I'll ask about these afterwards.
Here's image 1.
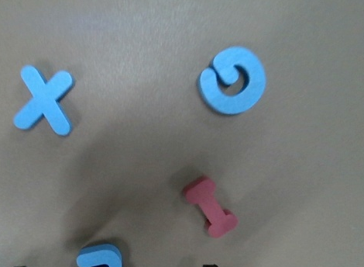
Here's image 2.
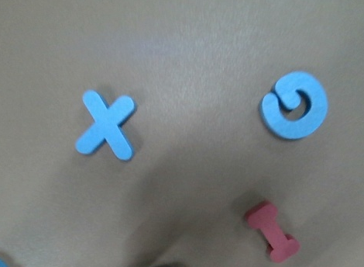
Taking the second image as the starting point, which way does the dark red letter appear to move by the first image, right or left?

left

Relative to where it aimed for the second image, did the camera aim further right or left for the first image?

right

